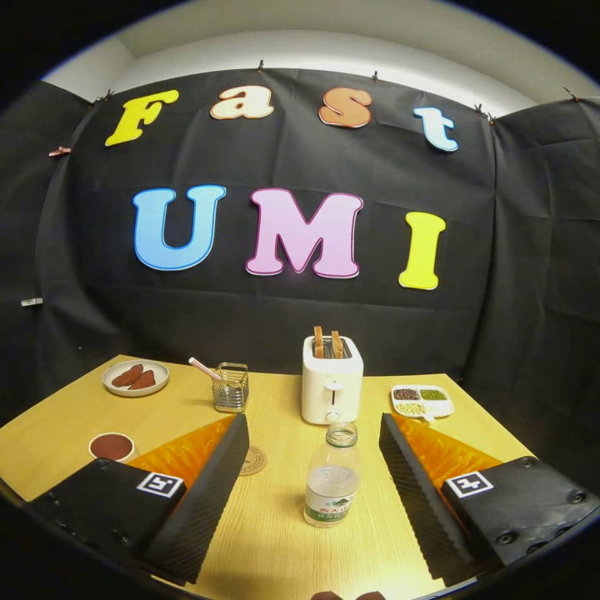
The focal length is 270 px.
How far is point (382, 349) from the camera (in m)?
0.904
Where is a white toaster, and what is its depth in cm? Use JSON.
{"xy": [330, 373], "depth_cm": 51.6}
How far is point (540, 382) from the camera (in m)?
0.706
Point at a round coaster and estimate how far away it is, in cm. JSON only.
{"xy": [256, 457], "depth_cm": 42.0}
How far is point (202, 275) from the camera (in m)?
0.774
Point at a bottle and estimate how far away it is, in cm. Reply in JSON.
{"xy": [333, 477], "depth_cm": 23.0}
